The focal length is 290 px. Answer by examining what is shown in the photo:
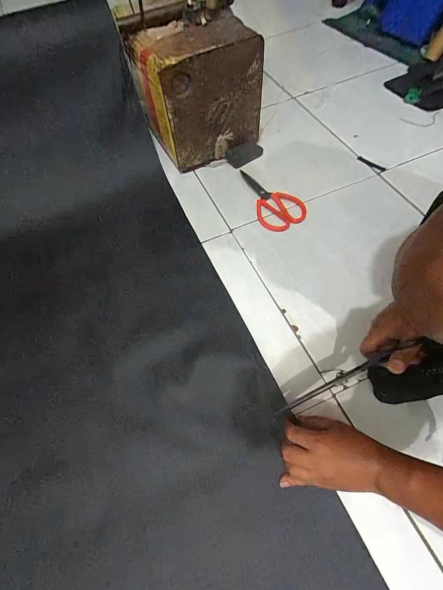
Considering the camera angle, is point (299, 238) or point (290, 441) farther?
point (299, 238)

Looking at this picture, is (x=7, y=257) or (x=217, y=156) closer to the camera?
(x=7, y=257)

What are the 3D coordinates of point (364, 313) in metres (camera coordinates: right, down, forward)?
(0.266, 0.037, 0.538)

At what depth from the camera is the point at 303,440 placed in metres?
0.37

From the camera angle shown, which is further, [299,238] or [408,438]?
[299,238]

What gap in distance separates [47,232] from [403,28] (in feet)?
4.34

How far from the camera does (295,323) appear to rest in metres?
0.54

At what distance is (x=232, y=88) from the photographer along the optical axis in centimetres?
66.6

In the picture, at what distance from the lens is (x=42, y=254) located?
0.64 metres

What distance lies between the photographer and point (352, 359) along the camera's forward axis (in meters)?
0.50

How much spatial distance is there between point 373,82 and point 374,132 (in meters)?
0.25

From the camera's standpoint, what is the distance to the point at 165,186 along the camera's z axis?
0.74m

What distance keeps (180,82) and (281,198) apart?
323 mm

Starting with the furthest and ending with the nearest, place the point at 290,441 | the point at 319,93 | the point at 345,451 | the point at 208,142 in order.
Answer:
the point at 319,93 > the point at 208,142 > the point at 290,441 > the point at 345,451

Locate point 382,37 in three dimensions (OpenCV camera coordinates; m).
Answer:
(0.557, -0.887, 1.057)

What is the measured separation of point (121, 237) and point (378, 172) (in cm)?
64.0

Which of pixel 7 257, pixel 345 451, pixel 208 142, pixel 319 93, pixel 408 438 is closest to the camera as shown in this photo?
pixel 345 451

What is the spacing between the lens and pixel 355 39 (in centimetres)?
107.0

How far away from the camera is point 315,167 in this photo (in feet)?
2.53

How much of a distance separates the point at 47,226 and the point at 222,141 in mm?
468

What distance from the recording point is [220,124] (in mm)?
722

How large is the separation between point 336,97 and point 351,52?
1.011 ft

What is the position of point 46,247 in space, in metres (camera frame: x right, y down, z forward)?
(-0.386, -0.103, 0.636)
